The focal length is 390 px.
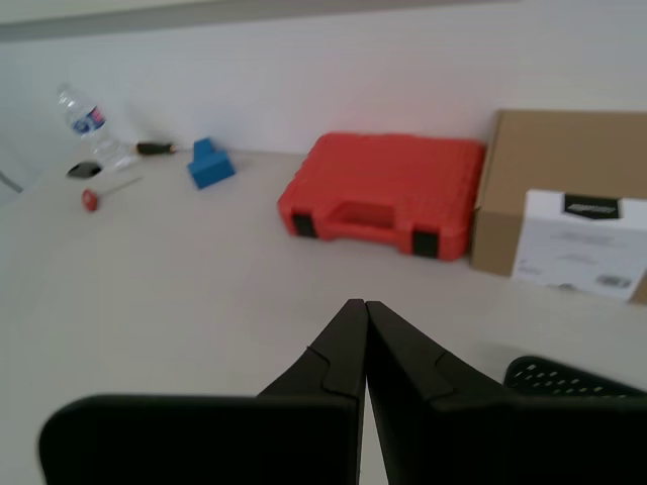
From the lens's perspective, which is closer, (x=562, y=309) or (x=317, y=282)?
(x=562, y=309)

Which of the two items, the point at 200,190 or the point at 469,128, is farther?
the point at 200,190

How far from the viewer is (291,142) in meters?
0.748

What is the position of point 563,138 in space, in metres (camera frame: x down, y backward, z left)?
(-0.131, -0.483, -0.290)

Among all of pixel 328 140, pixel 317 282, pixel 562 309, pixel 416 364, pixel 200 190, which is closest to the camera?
pixel 416 364

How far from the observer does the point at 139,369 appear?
51.8 cm

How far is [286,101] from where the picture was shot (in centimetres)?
67.9

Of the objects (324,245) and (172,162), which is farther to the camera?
(172,162)

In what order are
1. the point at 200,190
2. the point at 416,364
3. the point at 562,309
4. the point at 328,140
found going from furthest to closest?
1. the point at 200,190
2. the point at 328,140
3. the point at 562,309
4. the point at 416,364

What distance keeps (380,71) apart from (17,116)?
998 millimetres

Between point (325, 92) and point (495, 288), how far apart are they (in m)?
0.400

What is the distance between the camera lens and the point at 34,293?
0.658 m

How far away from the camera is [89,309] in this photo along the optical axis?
0.608m

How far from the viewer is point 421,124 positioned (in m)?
0.621

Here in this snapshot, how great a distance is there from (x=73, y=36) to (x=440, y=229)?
0.774 metres

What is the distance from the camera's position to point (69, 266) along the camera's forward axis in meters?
0.686

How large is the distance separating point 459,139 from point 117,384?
22.95 inches

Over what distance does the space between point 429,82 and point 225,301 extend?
42.9cm

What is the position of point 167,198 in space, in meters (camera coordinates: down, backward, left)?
(-0.090, -0.759, 0.314)

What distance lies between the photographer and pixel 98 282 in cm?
64.4

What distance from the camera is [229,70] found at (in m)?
0.673

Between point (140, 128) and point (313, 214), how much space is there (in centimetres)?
56.8

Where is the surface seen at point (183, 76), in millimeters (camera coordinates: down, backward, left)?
(-310, -719, 268)
